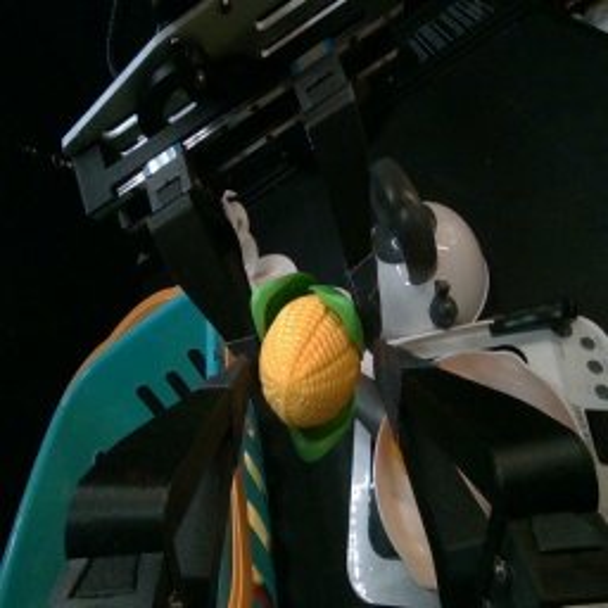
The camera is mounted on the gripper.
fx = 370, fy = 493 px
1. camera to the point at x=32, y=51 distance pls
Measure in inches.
25.5 in.
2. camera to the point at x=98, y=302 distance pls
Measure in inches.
24.6 in.
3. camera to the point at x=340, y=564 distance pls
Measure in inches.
11.5 in.
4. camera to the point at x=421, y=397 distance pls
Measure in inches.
4.1 in.
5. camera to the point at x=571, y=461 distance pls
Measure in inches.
2.8 in.
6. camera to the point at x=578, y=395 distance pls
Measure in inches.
9.5 in.
